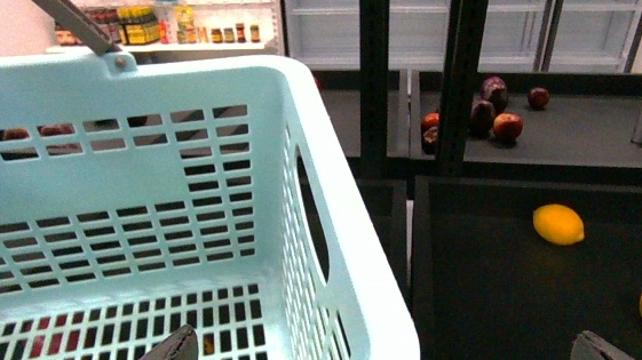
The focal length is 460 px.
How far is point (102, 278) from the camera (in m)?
0.389
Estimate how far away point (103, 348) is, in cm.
37.0
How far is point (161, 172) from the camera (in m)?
0.342
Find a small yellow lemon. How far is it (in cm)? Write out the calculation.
Pixel: (559, 224)
Endpoints: (558, 204), (558, 245)
Size in the image = 245 − 204 = 41 px
True size ≈ 7.6 cm
Depth = focal length × true size / size in the image = 460 × 7.6 / 41 = 85.3 cm
